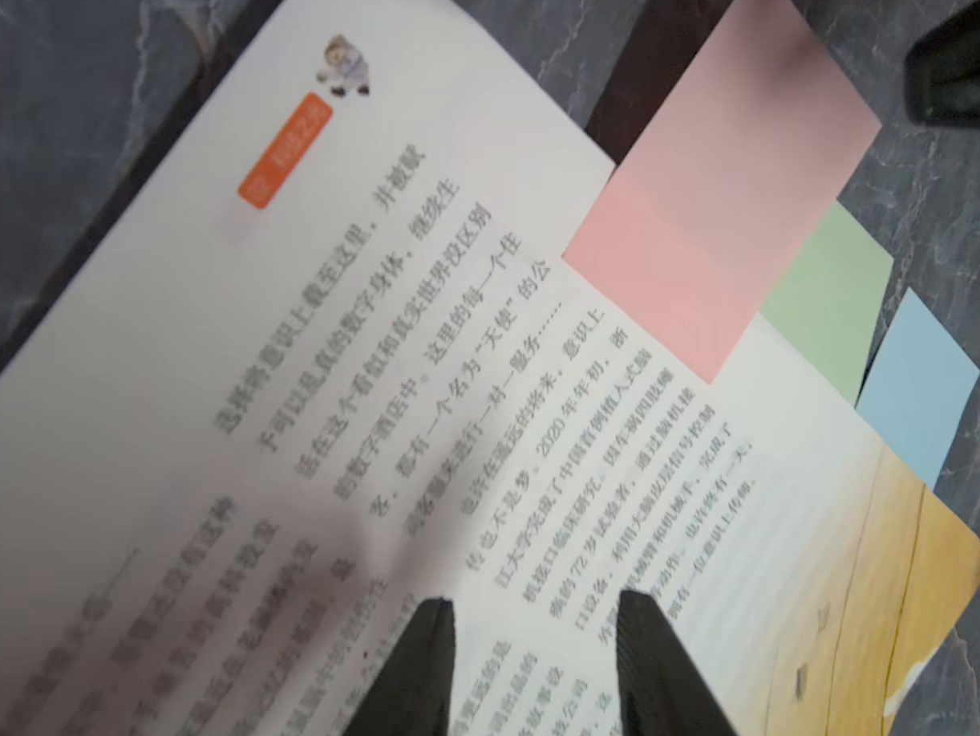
Should the photographer's focus distance for the white page be set nearer or farther compared with that for the pale green sticky note at pixel (x=828, y=297)? Format: JSON
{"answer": "nearer"}
In a top-to-bottom list of what's in the photo, would the light blue sticky note at pixel (x=919, y=384) be placed after the white page? Format: JSON
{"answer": "no"}
Suppose the white page gets nudged to the right in the picture; would it end up more centred? Format: JSON
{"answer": "yes"}
If the pale green sticky note at pixel (x=828, y=297) is ranked as more distant from the camera than the white page, is that ranking wrong or correct? Format: JSON
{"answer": "correct"}
Which half of a non-mirrored copy of this photo contains the white page, left or right? Format: JSON
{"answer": "left"}
If you read the image row by row starting at the top edge, which of the white page or the pale green sticky note at pixel (x=828, y=297) comes up first? Format: JSON
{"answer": "the pale green sticky note"}
